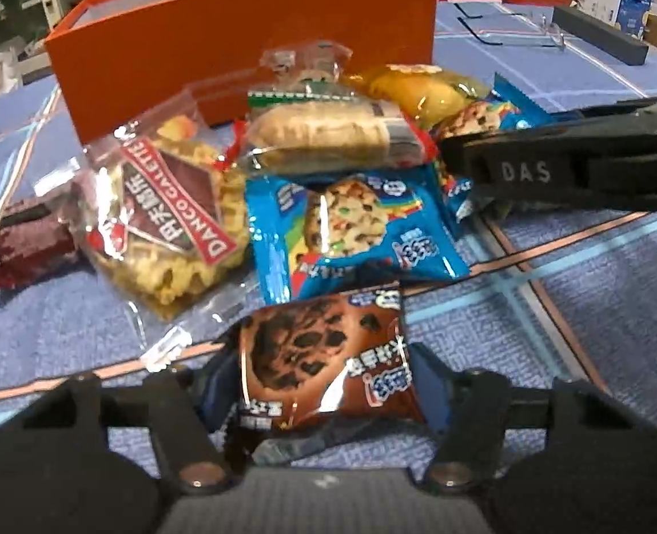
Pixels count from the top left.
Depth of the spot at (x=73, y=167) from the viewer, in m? about 0.189 metres
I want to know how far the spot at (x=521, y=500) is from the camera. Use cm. about 5.1 centimetres
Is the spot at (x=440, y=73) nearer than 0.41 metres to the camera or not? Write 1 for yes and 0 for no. 1
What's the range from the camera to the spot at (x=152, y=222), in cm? about 18.2 centimetres
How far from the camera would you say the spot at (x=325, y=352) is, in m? about 0.135 metres
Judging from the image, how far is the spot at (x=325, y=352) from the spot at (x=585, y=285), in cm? about 14.3 centimetres
